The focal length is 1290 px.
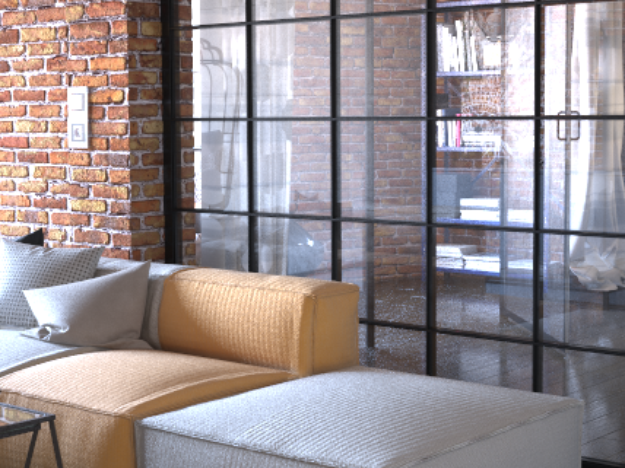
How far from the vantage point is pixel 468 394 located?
3.80 metres

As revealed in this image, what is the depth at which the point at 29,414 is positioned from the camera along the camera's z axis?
348cm

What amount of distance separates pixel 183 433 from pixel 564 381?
1394 millimetres

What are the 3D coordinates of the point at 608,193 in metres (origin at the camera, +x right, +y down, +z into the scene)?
(0.94, -0.13, 4.14)

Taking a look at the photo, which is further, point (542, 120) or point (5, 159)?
point (5, 159)

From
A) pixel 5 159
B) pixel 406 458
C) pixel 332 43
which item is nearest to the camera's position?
pixel 406 458

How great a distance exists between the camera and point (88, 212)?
17.8 ft

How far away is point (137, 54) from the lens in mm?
5261

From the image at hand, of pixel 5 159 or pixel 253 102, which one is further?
pixel 5 159

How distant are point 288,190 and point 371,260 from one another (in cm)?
47

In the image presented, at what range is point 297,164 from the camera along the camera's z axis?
4.95 meters

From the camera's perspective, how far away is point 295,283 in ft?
14.4

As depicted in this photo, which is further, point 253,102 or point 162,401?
point 253,102

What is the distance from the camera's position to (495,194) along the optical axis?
4.40m

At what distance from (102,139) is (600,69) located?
2167mm

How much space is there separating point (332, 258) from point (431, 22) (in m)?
0.96

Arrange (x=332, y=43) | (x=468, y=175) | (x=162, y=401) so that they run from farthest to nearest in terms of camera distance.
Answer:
(x=332, y=43) → (x=468, y=175) → (x=162, y=401)

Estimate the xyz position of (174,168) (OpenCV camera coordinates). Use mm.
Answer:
(-575, -274, 5372)

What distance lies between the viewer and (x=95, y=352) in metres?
4.44

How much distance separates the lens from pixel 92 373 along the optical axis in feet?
13.3

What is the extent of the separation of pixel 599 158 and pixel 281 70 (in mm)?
1376

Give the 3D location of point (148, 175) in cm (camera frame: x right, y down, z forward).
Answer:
(-68, -24, 533)

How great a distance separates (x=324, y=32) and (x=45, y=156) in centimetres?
149
